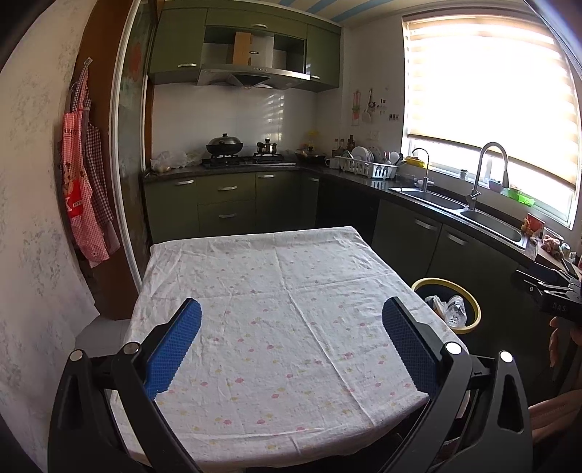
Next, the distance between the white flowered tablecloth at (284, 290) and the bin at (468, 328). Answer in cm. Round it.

45cm.

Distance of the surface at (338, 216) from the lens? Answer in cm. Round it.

147cm.

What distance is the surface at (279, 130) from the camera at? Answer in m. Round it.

2.07m.

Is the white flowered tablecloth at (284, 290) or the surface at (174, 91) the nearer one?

The white flowered tablecloth at (284, 290).

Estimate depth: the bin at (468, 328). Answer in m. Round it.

0.37m.

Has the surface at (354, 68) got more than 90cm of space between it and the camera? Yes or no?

Yes.

